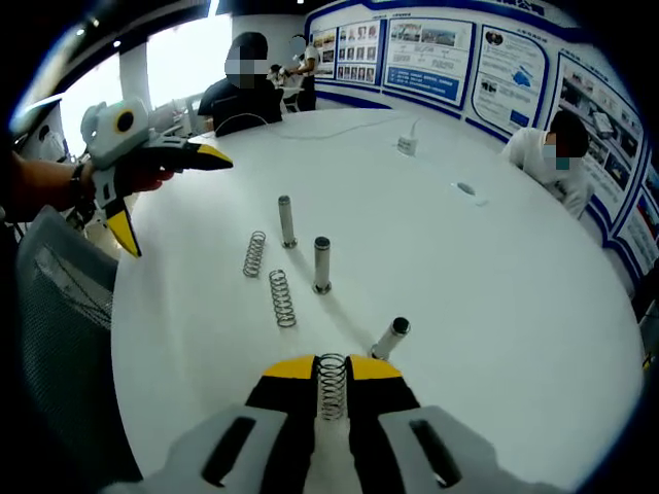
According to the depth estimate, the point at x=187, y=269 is eight inches from the camera.
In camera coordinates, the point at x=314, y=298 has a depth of seven inches.
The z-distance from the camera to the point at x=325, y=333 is seven inches.
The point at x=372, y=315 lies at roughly seven inches from the camera.
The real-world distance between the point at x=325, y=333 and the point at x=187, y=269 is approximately seven inches.
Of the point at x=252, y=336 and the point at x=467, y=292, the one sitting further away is the point at x=467, y=292.
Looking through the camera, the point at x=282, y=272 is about eight inches away.
